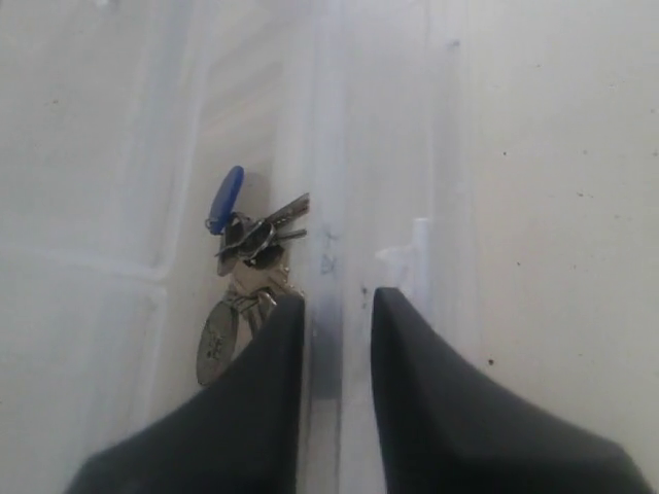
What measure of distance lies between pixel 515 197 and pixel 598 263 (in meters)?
0.047

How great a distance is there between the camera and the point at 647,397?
17.4 centimetres

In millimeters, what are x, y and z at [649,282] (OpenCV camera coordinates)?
(115, 21, 184)

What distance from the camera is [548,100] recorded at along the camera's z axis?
0.755 ft

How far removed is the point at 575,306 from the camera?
0.650 ft

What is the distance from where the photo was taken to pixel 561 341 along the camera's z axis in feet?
0.648

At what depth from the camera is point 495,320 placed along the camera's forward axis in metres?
0.218

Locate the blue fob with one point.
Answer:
(224, 199)

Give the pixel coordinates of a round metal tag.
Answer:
(215, 345)

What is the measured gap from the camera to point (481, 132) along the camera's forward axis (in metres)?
0.250

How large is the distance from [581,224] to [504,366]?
0.066m

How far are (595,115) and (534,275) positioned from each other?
0.234 ft

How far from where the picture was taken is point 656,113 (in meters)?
0.197

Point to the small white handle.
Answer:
(416, 253)

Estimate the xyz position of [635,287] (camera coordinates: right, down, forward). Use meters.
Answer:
(0.112, 0.023, 0.186)

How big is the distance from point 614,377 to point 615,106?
0.107 m

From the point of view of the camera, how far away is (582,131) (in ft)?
0.706
